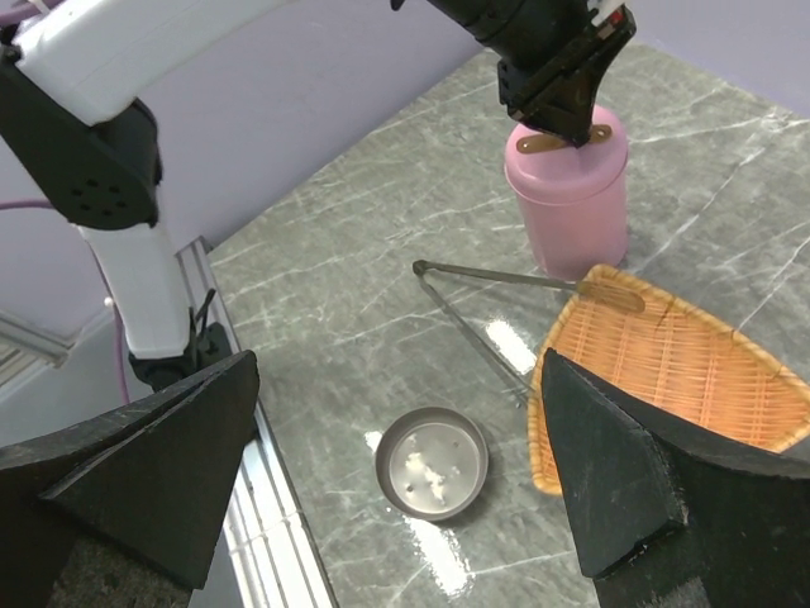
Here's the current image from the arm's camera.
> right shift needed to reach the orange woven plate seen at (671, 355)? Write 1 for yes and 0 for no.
1
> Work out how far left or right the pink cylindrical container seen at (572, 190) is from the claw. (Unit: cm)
13.9 cm right, roughly.
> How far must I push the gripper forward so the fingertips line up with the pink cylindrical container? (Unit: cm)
26.4 cm from the fingertips.
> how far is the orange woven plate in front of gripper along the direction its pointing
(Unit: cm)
Looks like 17.9 cm.
